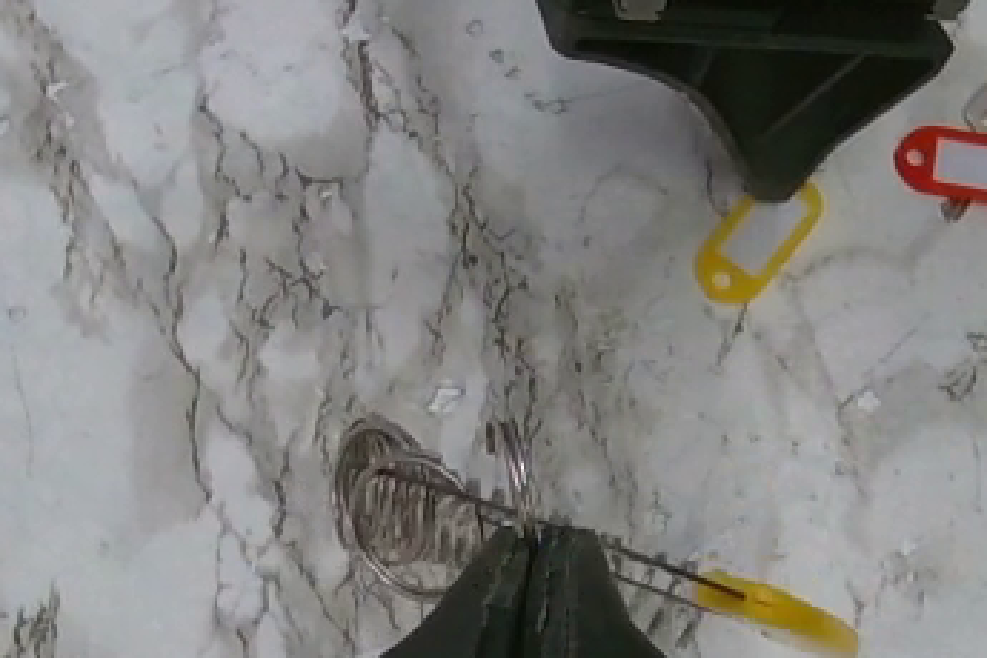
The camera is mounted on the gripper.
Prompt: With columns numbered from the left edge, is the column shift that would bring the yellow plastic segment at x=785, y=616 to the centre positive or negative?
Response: negative

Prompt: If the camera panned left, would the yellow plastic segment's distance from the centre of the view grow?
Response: yes

